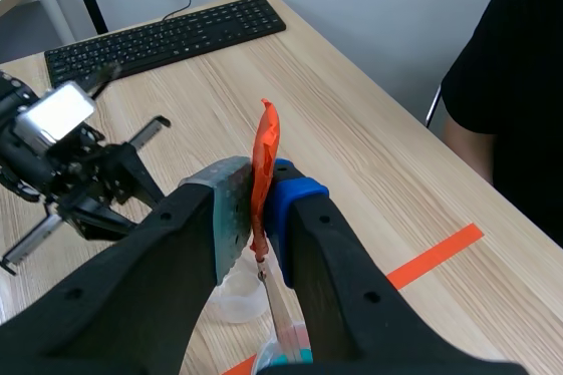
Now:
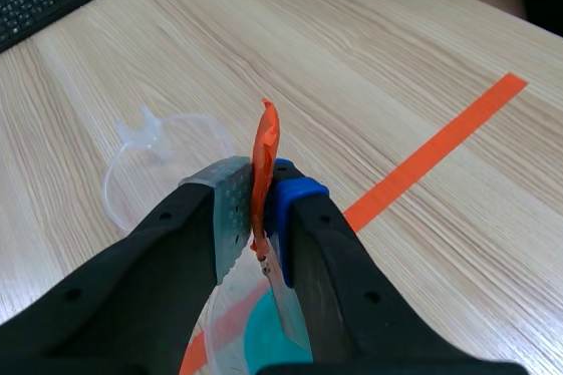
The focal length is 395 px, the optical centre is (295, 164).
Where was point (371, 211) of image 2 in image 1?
hidden
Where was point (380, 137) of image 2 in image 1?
[373, 251]
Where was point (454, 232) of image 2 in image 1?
hidden
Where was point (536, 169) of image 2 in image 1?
[478, 302]
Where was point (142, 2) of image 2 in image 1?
[199, 83]
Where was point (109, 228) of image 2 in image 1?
hidden
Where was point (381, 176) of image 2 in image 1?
hidden
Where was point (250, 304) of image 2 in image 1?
[258, 362]
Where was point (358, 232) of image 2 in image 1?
hidden
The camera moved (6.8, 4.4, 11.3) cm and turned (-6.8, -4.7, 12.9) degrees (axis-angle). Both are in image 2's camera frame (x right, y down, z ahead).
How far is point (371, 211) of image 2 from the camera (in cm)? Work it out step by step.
Same point in image 1: hidden, so can't triangulate
Estimated depth ≈ 31.1 cm
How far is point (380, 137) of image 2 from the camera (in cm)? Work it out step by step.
Same point in image 1: (373, 251)
Lens distortion: small
Without the rotation = (373, 251) rotated by (6.8, 4.7, -12.9) degrees = (418, 181)
Disparity in y = 181 - 137 = 44 px
Pixels from centre = 181 - 164 = 17 px
Depth = (focal length × move down - pixels from centre × move ahead) / disparity = (395 × 4.4 - 17 × 11.3) / 44 = (1738 - 192.1) / 44 = 1545.9 / 44 = 35.1 cm
